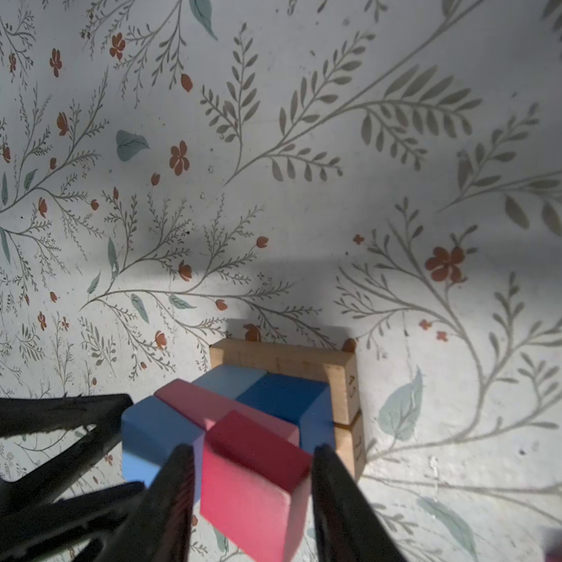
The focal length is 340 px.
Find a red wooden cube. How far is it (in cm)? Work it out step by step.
Pixel: (256, 477)
Edges: (225, 535), (282, 438)
Size in pixels = √((282 − 225)² + (535 − 438)²) = 113 px
Physical size ≈ 3.3 cm
Distance = focal length × physical size / size in pixels = 340 × 3.3 / 113 = 9.9 cm
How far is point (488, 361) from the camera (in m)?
0.121
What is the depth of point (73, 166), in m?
0.255
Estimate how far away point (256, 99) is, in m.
0.158
